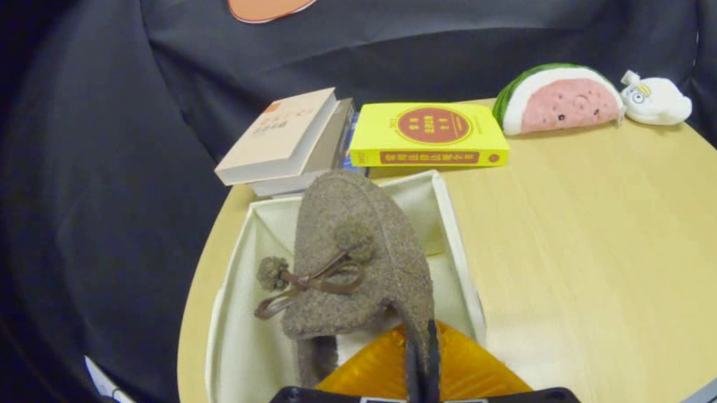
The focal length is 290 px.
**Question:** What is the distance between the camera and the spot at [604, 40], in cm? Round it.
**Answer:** around 49 cm

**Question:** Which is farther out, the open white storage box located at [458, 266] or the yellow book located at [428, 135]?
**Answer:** the yellow book

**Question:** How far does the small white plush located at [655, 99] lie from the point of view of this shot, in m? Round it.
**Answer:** around 0.34 m

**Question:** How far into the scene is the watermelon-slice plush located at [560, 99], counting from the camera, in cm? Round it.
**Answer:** around 41 cm

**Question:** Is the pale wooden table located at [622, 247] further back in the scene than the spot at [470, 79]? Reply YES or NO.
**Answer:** NO

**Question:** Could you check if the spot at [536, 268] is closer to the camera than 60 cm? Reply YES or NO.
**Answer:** YES

